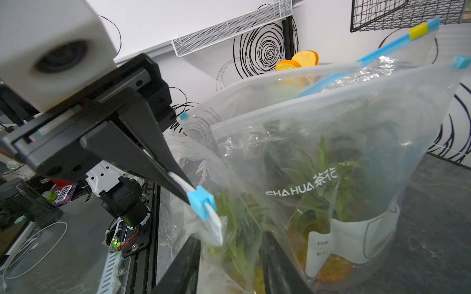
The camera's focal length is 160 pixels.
How much more must the gripper move forward for its fingers to be level with the yellow slider near (x=418, y=30)? Tell me briefly.
=> 6 inches.
Should the end effector go left or right so it's aligned with the pineapple near (x=317, y=173)? Answer in a sentence.
=> For the pineapple near (x=317, y=173), it's right.
vertical distance from gripper axis to the yellow slider near (x=418, y=30) (end-effector frame)? Tell me briefly.
=> Should be 4 inches up.
Checking alignment with the yellow slider near (x=418, y=30): does the arm go left or right? Answer in a sentence.
=> The answer is right.
